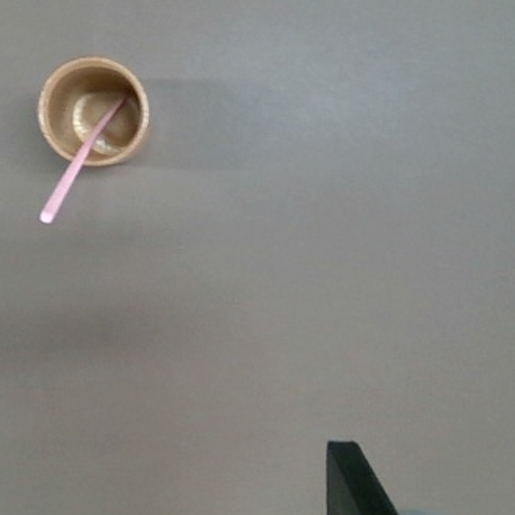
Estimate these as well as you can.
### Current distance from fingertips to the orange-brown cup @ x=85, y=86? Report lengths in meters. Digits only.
0.41

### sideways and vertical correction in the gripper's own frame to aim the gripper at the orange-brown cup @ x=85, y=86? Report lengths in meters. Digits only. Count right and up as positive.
[-0.08, 0.14]

